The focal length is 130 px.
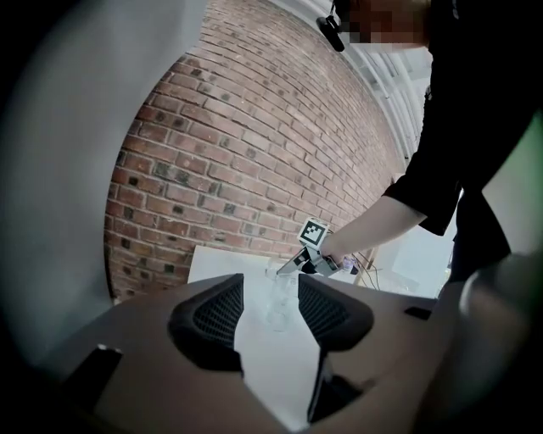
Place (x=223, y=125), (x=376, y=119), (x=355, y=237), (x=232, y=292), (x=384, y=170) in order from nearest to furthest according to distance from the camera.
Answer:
1. (x=232, y=292)
2. (x=355, y=237)
3. (x=223, y=125)
4. (x=376, y=119)
5. (x=384, y=170)

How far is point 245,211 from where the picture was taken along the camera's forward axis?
0.516 metres

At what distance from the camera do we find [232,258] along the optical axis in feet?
1.518

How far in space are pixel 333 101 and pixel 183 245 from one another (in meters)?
1.148

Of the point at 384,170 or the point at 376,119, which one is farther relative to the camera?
the point at 384,170

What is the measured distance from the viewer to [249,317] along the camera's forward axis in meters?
0.219

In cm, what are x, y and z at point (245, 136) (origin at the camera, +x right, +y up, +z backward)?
(-10.1, 30.3, -45.7)

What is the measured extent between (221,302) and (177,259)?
49.6 cm

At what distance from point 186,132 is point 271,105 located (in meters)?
0.378

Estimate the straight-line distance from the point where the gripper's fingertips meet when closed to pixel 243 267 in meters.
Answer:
0.358

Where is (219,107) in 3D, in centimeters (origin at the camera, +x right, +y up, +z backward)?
(-19.7, 40.5, -38.5)

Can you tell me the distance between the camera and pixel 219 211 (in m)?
0.468

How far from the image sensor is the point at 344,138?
0.722 m

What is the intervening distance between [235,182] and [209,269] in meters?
0.319

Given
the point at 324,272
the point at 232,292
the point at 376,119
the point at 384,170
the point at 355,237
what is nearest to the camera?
the point at 232,292

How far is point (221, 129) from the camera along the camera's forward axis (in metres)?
0.410

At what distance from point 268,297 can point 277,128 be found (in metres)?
0.633

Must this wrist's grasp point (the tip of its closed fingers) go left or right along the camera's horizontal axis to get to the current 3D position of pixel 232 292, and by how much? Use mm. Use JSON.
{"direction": "left", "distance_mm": 36}

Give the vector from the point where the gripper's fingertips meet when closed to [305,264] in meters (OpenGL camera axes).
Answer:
(0.089, -0.094, -0.239)

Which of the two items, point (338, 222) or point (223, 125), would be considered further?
point (338, 222)

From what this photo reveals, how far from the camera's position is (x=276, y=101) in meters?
0.476

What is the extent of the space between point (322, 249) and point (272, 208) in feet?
1.029

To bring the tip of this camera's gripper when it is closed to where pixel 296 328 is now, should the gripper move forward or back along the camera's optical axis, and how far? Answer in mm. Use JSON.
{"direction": "forward", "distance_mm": 107}

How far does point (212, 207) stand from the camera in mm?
453

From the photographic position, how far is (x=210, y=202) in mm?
447

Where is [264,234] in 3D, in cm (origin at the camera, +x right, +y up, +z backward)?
(-3.2, -9.3, -57.5)

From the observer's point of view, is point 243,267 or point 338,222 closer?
point 243,267
